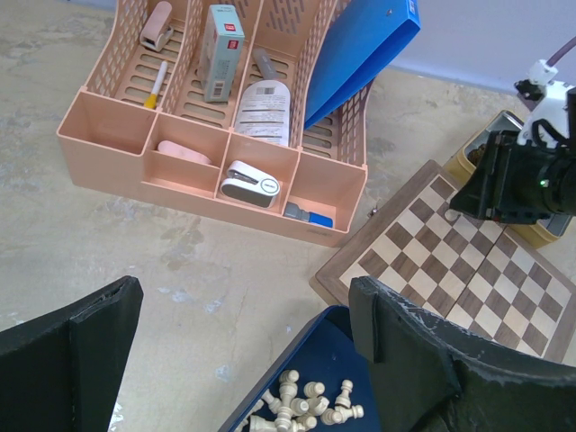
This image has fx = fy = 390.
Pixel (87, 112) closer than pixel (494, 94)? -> yes
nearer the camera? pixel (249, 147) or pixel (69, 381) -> pixel (69, 381)
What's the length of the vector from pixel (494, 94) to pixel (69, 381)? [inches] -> 34.3 inches
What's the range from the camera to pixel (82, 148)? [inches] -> 14.8 inches
